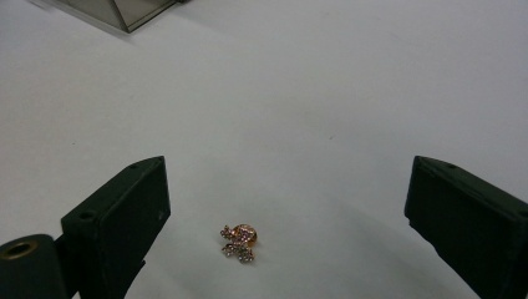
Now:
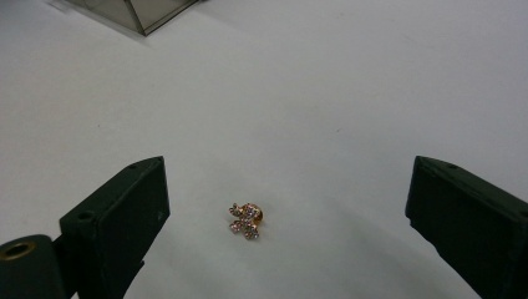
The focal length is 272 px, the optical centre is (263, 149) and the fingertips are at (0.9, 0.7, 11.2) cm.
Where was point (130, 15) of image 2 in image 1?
[112, 12]
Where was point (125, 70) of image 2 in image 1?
[109, 72]
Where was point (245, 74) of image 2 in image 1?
[233, 76]
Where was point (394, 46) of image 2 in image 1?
[383, 46]
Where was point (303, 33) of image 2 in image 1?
[288, 33]
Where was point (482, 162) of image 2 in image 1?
[481, 162]
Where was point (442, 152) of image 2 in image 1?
[440, 151]
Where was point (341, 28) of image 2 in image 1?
[328, 27]
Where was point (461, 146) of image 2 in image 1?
[458, 146]
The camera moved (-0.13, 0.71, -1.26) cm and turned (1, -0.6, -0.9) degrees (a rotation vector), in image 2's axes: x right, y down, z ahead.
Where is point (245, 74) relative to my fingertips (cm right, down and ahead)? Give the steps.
Same point in image 1: (233, 76)
Lens distortion: small
Corrected for the turn = (233, 76) rotated by (-1, 0.6, 0.9) degrees = (237, 81)
Disparity in x = 237 - 245 = -8 px, too small to triangulate
Depth: about 18.8 cm
Right of the camera = (x - centre x) * depth / focal length = (245 - 263) * 18.8 / 272 = -1.2 cm
Down from the camera = (y - centre y) * depth / focal length = (74 - 149) * 18.8 / 272 = -5.2 cm
From the fingertips = (right, down, depth) - fingertips = (-1.2, -5.2, 18.8) - (0.9, 0.7, 11.2) = (-2.1, -5.9, 7.6) cm
If I closed now, would that point be between the fingertips? no
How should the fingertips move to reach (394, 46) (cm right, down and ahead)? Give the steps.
Same point in image 1: (383, 46)
Lens distortion: small
Corrected for the turn = (383, 46) rotated by (-1, 0.6, 0.9) degrees = (387, 53)
Disparity in x = 387 - 394 = -7 px, too small to triangulate
Depth: about 20.2 cm
Right of the camera = (x - centre x) * depth / focal length = (394 - 263) * 20.2 / 272 = 9.7 cm
Down from the camera = (y - centre y) * depth / focal length = (46 - 149) * 20.2 / 272 = -7.6 cm
From the fingertips = (right, down, depth) - fingertips = (9.7, -7.6, 20.2) - (0.9, 0.7, 11.2) = (8.8, -8.3, 9.0) cm
If I closed now, would that point be between the fingertips? no
